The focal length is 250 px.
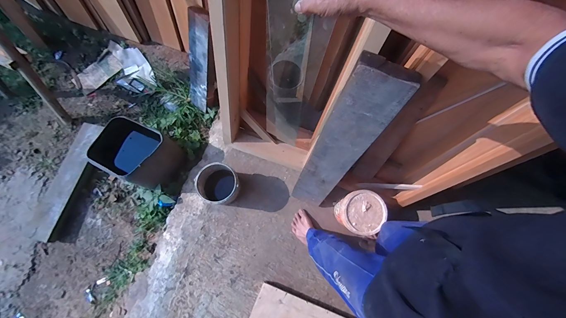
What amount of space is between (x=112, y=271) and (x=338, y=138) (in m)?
1.331

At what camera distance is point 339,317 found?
113.7 cm

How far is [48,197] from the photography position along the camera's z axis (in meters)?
1.311

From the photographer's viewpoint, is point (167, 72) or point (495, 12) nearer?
point (495, 12)

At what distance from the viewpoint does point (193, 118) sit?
1.453 m

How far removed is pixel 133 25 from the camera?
1.369m

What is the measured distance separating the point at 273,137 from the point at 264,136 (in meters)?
0.051

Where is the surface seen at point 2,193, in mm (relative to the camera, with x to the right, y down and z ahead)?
(-1537, 189, 1349)

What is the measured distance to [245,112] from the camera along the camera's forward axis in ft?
3.835

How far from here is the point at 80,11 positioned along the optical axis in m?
1.384

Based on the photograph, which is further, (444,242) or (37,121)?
(37,121)

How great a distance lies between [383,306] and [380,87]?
0.480 meters

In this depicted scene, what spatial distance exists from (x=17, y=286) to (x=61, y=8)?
1538 millimetres

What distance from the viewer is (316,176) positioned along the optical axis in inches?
40.76

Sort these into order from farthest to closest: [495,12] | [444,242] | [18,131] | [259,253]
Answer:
1. [18,131]
2. [259,253]
3. [444,242]
4. [495,12]

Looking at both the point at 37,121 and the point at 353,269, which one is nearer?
the point at 353,269

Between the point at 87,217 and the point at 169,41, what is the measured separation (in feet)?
3.581

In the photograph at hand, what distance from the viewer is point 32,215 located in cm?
132.2

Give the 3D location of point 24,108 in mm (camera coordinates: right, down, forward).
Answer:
(-1531, -298, 1457)

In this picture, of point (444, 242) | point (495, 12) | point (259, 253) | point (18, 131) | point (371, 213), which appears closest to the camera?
point (495, 12)

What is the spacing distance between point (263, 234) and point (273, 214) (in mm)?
110

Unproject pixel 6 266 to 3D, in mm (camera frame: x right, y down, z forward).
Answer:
(-1431, 556, 1272)

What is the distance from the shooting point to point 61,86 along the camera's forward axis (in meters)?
1.505
